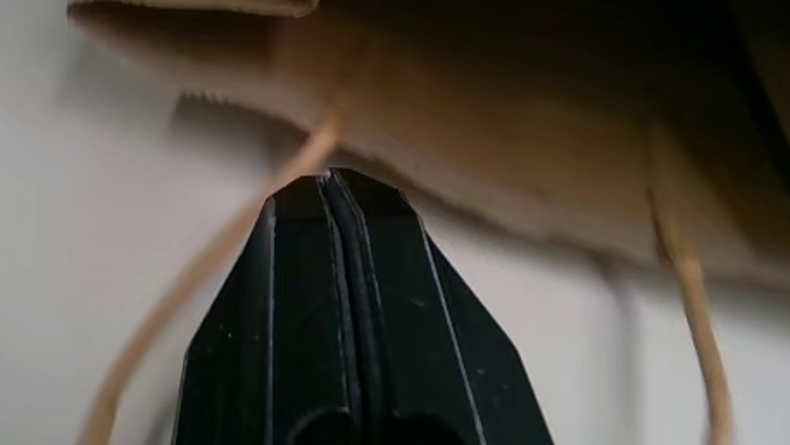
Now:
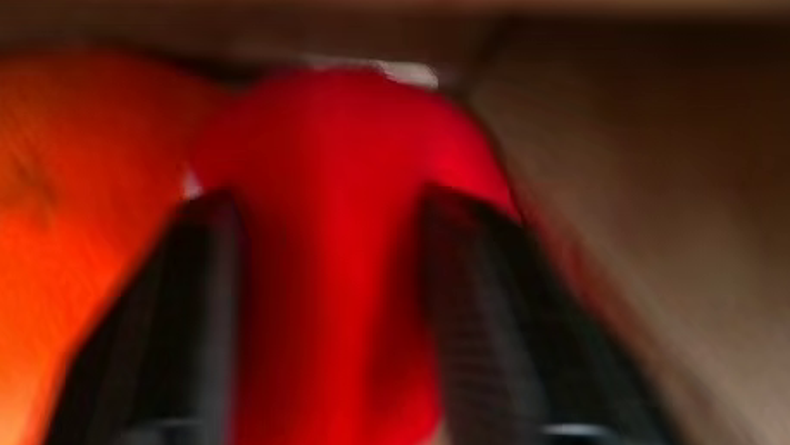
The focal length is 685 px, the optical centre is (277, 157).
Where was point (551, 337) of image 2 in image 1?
on the gripper
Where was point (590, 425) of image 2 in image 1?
on the gripper
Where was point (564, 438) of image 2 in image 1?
on the gripper
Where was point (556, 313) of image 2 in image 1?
on the gripper
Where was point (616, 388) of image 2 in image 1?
on the gripper
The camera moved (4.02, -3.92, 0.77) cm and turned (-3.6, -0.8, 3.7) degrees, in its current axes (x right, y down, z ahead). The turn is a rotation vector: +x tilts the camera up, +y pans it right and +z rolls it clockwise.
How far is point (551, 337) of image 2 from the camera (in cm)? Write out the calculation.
In image 1: it moves with the camera, so can't triangulate
Depth: about 6.5 cm
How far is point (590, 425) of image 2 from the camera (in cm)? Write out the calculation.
In image 1: it moves with the camera, so can't triangulate
Depth: about 5.9 cm
